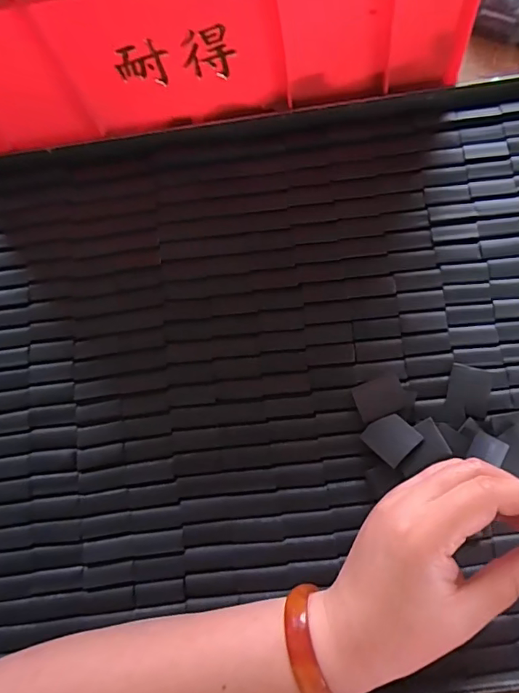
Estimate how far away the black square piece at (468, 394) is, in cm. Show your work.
Endpoints: (475, 368), (465, 416)
True span: about 3.1 cm
Span in pixels = sqrt((475 - 465)^2 + (416 - 368)^2) = 49 px
Focal length: about 510 px
Distance = focal length * true span / span in pixels = 510 * 3.1 / 49 = 32.3 cm
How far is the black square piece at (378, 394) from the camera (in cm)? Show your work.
Endpoints: (357, 411), (406, 389)
True span: about 3.4 cm
Span in pixels = sqrt((406 - 357)^2 + (411 - 389)^2) = 54 px
Distance = focal length * true span / span in pixels = 510 * 3.4 / 54 = 32.1 cm
